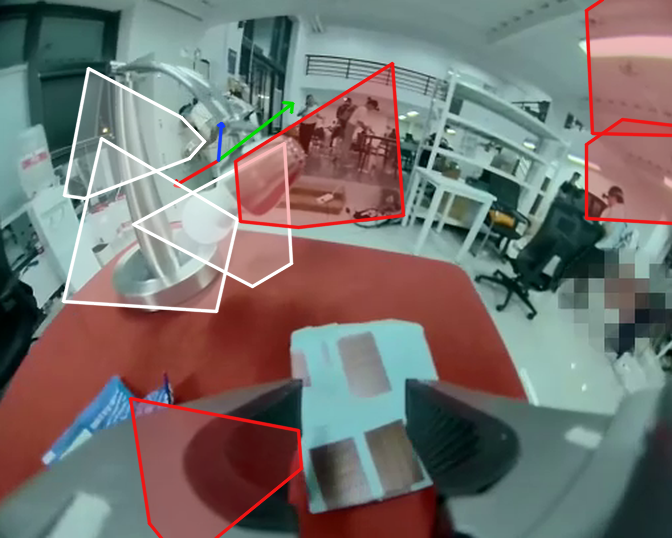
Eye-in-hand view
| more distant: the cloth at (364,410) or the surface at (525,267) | The surface at (525,267). |
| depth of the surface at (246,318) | 193 millimeters. |
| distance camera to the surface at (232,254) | 278 millimeters. |
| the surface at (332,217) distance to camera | 2388 millimeters. |
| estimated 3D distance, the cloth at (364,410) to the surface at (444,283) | 230 millimeters. |
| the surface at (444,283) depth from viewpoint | 277 millimeters. |
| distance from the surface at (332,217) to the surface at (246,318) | 2296 millimeters. |
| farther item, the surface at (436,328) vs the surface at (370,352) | The surface at (436,328). |
